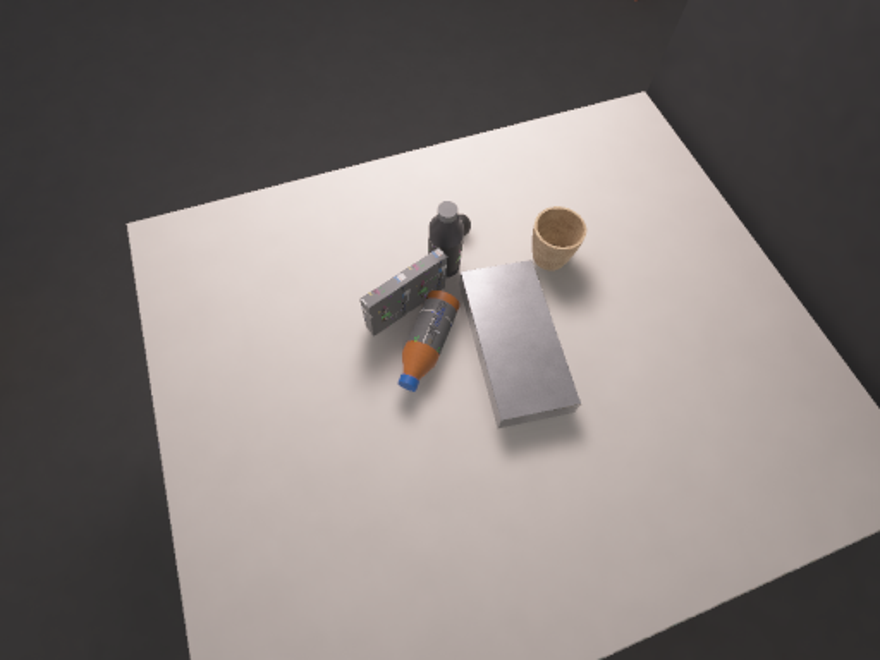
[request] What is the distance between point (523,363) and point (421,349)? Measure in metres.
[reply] About 0.15 m
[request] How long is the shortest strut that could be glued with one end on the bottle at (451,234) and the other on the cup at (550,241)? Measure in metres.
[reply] About 0.11 m
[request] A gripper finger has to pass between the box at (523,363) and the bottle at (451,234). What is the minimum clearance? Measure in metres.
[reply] About 0.02 m
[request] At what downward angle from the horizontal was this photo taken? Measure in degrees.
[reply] About 64°
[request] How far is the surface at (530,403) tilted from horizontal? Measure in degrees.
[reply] About 0°
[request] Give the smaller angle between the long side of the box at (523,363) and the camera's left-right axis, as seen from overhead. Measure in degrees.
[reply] About 78°
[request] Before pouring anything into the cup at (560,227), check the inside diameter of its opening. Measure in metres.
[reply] About 0.08 m
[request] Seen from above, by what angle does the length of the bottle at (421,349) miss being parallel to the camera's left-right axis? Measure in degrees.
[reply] About 69°
